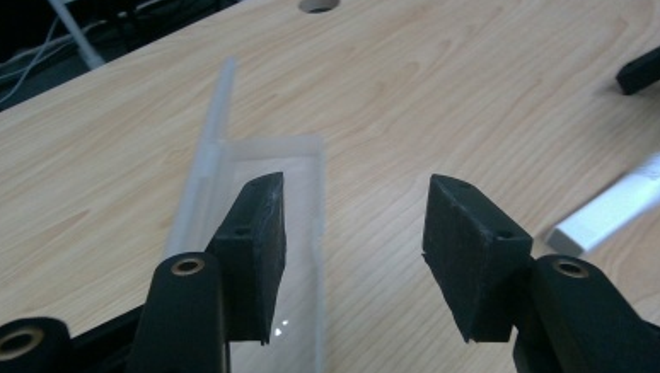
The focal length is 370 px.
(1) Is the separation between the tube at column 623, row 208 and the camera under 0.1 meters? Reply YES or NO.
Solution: NO
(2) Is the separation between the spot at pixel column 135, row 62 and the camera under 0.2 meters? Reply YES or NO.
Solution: NO
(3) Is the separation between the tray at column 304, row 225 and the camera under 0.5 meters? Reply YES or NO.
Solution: YES
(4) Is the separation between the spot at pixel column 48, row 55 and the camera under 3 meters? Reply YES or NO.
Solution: YES
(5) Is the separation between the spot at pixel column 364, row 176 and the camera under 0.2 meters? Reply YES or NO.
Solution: NO
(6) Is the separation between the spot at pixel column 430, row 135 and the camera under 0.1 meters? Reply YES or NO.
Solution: NO
